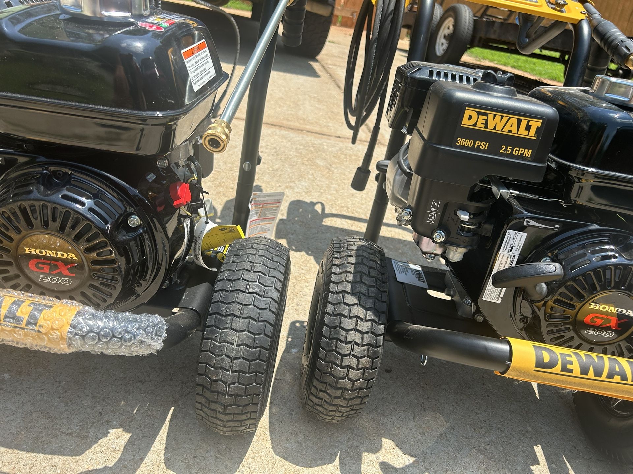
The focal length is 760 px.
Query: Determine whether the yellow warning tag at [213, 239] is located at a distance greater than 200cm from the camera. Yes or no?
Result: No.
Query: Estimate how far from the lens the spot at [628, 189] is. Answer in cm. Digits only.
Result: 90.8
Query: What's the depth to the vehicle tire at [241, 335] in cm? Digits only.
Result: 93.3
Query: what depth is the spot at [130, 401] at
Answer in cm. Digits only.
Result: 104.8
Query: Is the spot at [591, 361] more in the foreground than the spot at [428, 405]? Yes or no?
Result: Yes.
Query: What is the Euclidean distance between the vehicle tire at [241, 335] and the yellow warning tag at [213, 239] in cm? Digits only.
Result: 21.6
